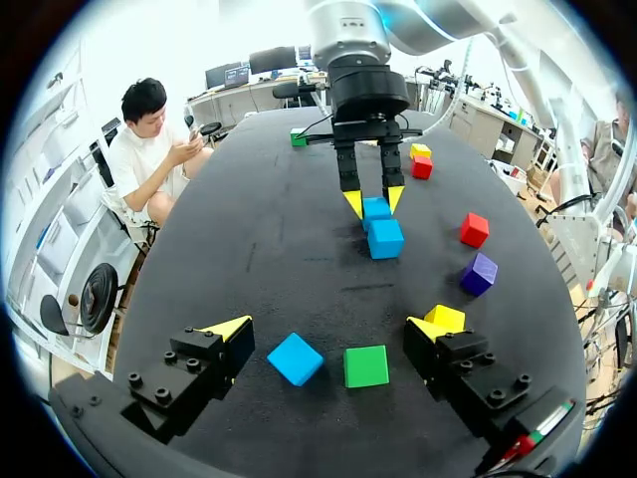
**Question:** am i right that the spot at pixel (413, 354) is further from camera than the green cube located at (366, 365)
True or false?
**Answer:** False

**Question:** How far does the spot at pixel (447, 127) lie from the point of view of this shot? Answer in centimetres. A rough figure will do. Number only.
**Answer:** 53

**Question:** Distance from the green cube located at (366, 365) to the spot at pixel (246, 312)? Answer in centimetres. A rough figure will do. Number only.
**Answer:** 12

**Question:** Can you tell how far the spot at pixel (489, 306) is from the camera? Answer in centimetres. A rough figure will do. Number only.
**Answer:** 18

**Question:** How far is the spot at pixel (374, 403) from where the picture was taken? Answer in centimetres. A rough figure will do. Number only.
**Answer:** 13

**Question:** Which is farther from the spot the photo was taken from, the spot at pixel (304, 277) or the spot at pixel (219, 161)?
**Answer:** spot at pixel (219, 161)

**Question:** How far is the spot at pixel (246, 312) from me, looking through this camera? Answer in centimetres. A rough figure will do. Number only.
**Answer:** 19

